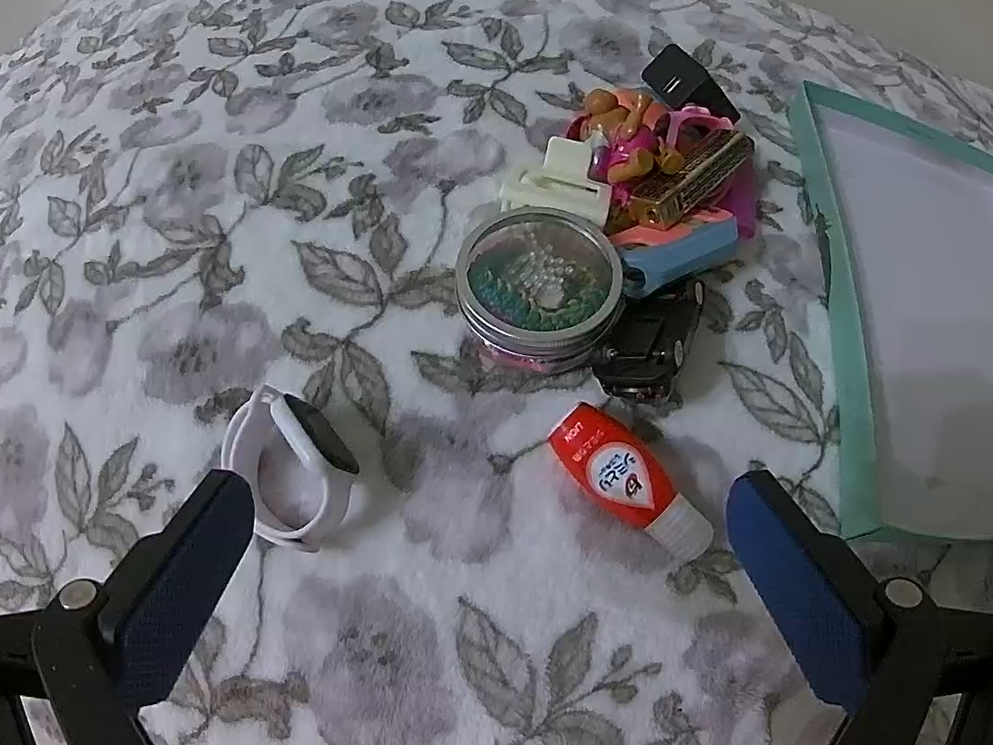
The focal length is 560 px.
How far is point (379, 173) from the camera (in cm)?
30.2
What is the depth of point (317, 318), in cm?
25.3
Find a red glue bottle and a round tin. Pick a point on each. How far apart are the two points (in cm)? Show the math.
Red glue bottle: at (608, 462), depth: about 19.9 cm
Round tin: at (537, 274), depth: about 23.3 cm
Offset across the image: about 7.5 cm
Depth offset = 23.3 - 19.9 = 3.4 cm
Total distance = sqrt(offset across the image^2 + depth offset^2) = sqrt(7.5^2 + 3.4^2) = 8.2 cm
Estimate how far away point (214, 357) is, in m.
0.241
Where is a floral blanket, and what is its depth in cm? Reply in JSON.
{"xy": [225, 175], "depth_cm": 30.2}
